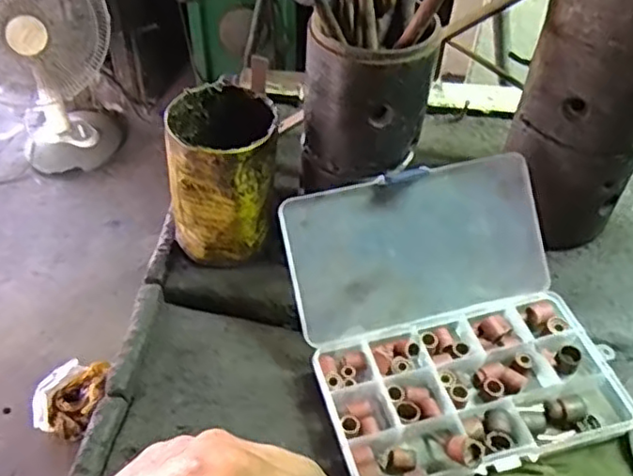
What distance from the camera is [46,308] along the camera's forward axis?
4.788 ft

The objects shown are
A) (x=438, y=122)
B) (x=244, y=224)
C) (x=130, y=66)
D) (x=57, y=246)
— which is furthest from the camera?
(x=130, y=66)

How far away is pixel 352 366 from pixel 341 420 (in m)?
0.04

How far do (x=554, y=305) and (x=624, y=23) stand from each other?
181 millimetres

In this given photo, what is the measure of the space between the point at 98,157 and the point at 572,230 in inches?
67.06

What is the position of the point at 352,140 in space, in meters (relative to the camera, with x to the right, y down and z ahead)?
(0.023, -0.063, 0.418)

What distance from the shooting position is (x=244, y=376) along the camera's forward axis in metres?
0.42

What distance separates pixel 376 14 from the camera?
407mm

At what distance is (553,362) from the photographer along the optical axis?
42.5 centimetres

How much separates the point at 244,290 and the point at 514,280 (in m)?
0.19

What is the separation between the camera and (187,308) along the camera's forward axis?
1.516ft

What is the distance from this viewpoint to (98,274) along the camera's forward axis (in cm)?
149.1

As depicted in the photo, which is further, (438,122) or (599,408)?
(438,122)

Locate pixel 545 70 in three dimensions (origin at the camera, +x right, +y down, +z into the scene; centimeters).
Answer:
(14.9, -11.0, 43.3)

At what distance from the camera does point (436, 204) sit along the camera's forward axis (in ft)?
1.46

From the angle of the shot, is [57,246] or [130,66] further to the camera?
[130,66]

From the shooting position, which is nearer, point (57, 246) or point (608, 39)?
point (608, 39)

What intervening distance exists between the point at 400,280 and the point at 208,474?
217 millimetres

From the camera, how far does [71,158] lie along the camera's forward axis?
1919 mm

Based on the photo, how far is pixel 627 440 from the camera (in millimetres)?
406

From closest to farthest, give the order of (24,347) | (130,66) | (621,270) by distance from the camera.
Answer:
(621,270) → (24,347) → (130,66)

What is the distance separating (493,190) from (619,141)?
8.4 centimetres

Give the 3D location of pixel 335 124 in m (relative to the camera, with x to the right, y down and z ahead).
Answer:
(0.012, -0.073, 0.418)
